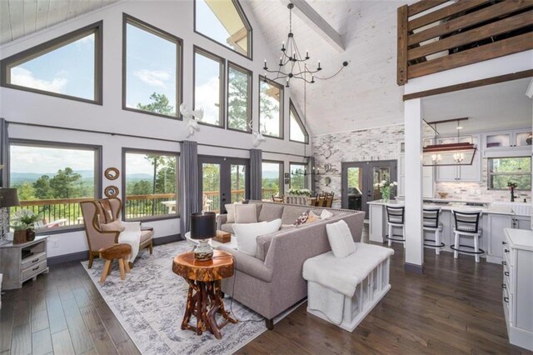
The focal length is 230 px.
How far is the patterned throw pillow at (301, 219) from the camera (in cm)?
431.6
